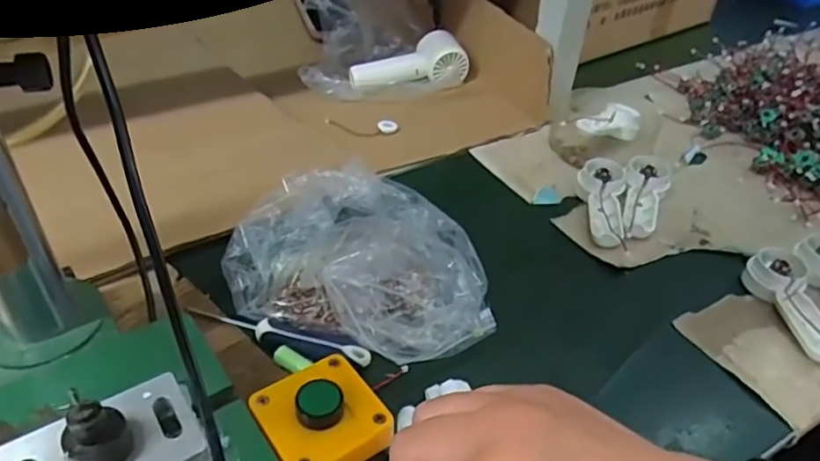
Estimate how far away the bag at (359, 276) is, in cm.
51.1
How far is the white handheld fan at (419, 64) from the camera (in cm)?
79.1
